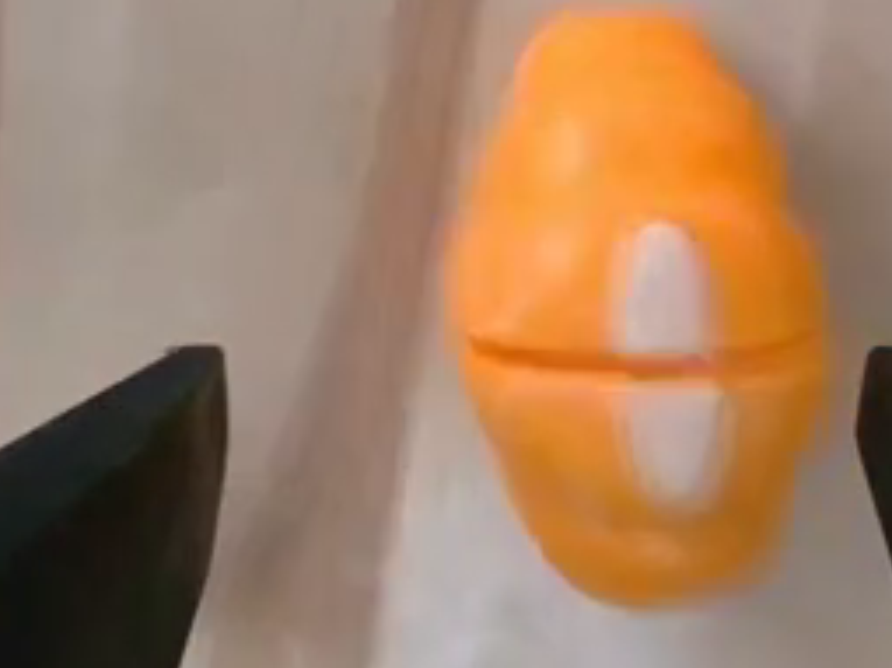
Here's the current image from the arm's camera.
Quick check: width of the orange toy fruit at 634,285?
Answer:
4.0 cm
How long do you think the orange toy fruit at 634,285 is?
Answer:
6.7 cm
I want to know how far the orange toy fruit at 634,285 is from the camera.
Answer:
11.6 cm
